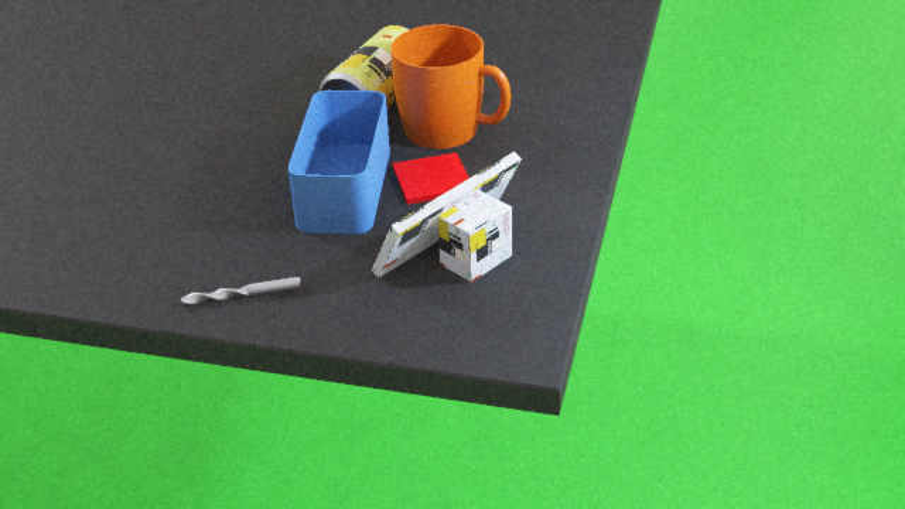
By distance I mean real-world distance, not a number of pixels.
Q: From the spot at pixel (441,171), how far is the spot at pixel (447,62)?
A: 13.8 centimetres.
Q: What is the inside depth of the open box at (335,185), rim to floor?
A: 6.1 centimetres.
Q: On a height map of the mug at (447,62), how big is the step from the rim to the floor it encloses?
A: 8.9 centimetres.
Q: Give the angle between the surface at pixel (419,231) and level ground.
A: 64 degrees.
